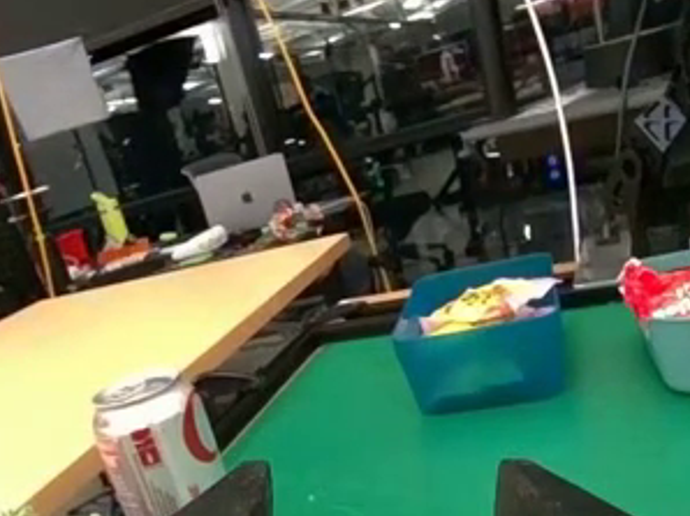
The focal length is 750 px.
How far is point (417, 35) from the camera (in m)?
2.953
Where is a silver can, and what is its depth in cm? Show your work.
Pixel: (156, 436)
Edges: (107, 467), (209, 428)
Size in pixels = √((209 - 107)² + (467 - 428)²) = 109 px
True size ≈ 6.2 cm
Depth = focal length · true size / size in pixels = 750 · 6.2 / 109 = 42.7 cm
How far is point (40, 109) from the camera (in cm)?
260.8
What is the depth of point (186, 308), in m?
1.075
